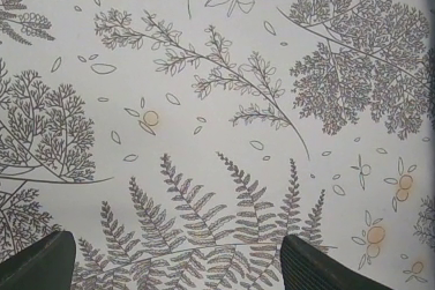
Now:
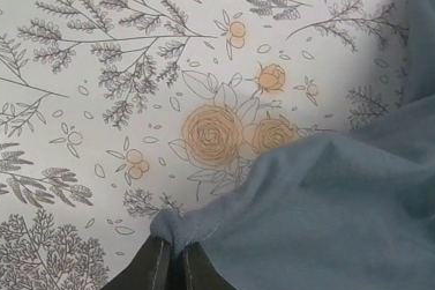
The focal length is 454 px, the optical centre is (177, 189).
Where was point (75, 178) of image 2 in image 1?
[23, 4]
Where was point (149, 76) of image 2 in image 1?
out of view
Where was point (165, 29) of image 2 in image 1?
out of view
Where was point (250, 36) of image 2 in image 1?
out of view
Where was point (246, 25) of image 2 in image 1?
out of view
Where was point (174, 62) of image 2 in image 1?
out of view
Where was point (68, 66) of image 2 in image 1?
out of view
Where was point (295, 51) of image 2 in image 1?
out of view
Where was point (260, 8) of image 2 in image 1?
out of view
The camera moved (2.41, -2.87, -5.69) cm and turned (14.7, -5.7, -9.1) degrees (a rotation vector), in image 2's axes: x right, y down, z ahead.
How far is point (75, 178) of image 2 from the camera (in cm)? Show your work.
Same point in image 1: (23, 4)
Lens distortion: small
With the camera's turn undone = (23, 4) rotated by (-14.7, 5.7, 9.1) degrees = (100, 116)
Shift in y = 116 - 178 = -62 px
Pixels from centre = 116 - 189 = -73 px
Depth = (focal length * move down - pixels from centre * move ahead) / shift = (454 * (-2.87) - (-73) * (-5.69)) / (-62) = (-1302.98 - 415.37) / (-62) = -1718.35 / (-62) = 27.7 cm
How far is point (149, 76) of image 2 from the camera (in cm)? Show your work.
Same point in image 1: out of view, so can't triangulate
Depth ~ 28.0 cm
